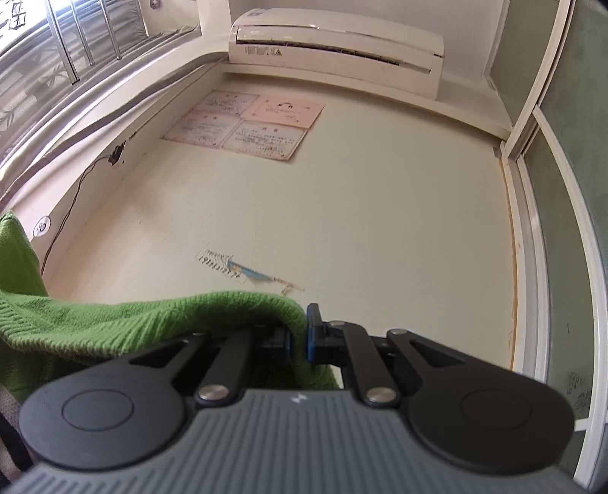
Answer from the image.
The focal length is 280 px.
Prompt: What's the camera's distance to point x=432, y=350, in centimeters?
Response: 7.5

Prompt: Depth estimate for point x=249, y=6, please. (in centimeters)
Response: 129.1

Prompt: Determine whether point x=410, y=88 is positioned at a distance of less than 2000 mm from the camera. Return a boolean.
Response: True

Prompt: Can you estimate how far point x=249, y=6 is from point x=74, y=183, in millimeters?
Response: 1490

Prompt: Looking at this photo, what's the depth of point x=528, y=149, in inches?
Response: 28.1

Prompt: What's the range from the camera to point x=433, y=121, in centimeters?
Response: 106.8

